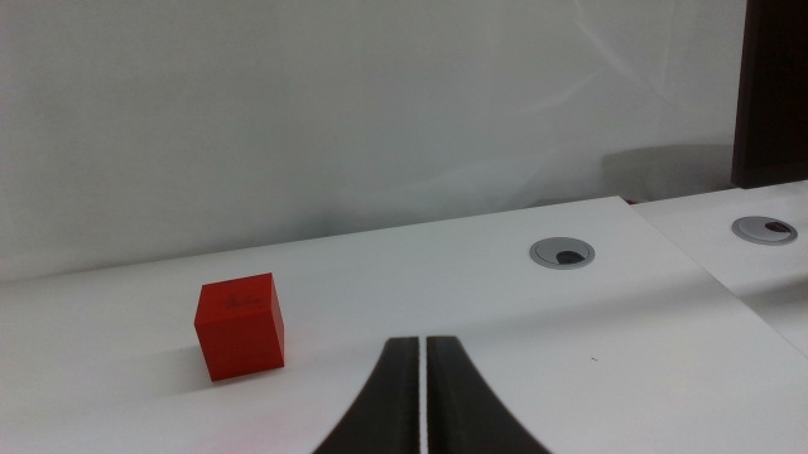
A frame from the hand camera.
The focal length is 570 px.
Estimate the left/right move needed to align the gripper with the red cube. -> 11.9 centimetres left.
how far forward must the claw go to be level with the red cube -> About 23.3 centimetres.
